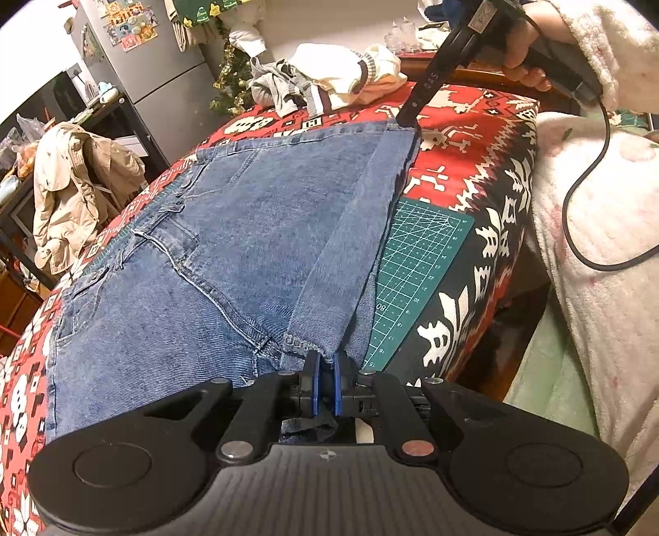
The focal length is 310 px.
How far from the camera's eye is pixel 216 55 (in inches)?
48.08

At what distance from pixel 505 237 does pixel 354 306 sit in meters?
0.150

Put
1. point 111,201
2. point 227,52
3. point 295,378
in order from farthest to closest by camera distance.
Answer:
point 227,52
point 111,201
point 295,378

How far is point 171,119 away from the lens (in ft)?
4.339

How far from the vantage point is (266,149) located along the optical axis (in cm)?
37.2

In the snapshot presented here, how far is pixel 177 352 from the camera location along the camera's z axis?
0.207 m

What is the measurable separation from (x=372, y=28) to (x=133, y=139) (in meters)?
1.302

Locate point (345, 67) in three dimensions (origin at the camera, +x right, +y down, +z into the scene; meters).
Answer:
(0.024, -0.318, 0.359)

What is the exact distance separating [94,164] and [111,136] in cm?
60.1

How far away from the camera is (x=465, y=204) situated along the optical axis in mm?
227

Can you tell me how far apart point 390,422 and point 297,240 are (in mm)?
191

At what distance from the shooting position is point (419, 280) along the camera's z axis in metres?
0.197

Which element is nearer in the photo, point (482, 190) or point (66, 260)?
point (482, 190)

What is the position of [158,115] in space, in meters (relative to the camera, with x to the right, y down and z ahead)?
(-0.909, -0.923, 1.257)

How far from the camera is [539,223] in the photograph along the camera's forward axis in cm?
23.9

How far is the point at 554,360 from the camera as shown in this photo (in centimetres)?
23.2

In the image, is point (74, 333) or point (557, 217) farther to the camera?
point (74, 333)

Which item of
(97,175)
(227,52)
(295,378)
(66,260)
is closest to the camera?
(295,378)

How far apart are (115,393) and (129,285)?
0.408 ft

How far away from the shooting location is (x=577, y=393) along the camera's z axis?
0.183m

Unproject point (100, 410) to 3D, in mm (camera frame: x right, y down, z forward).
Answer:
(-196, 104, 192)

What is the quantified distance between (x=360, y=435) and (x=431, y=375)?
0.057 m

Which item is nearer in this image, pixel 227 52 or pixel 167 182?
pixel 167 182
